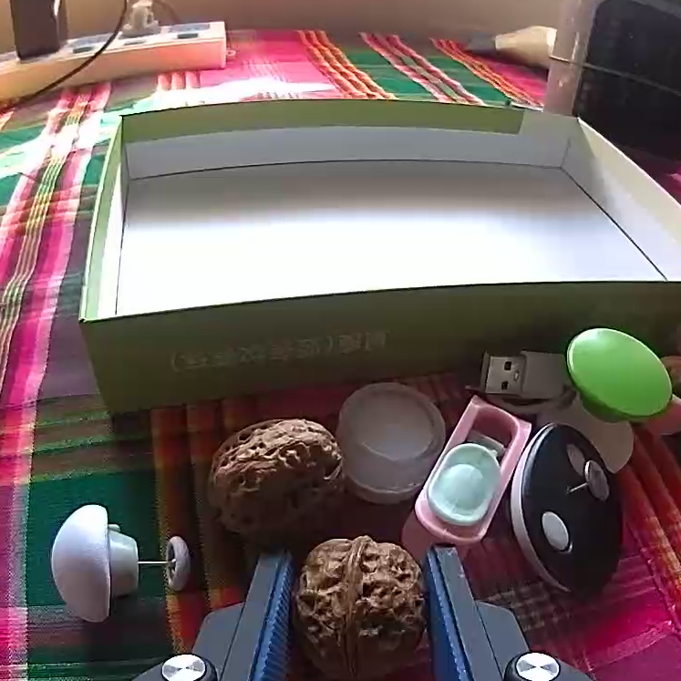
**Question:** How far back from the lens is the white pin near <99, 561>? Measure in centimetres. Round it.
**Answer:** 10 centimetres

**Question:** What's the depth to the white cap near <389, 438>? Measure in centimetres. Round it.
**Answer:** 14 centimetres

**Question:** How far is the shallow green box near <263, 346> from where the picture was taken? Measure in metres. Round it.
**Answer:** 0.14 metres

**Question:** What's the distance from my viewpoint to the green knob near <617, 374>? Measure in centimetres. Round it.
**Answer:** 14 centimetres

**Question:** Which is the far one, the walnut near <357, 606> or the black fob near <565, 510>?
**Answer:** the black fob

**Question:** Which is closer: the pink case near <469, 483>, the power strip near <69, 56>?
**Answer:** the pink case

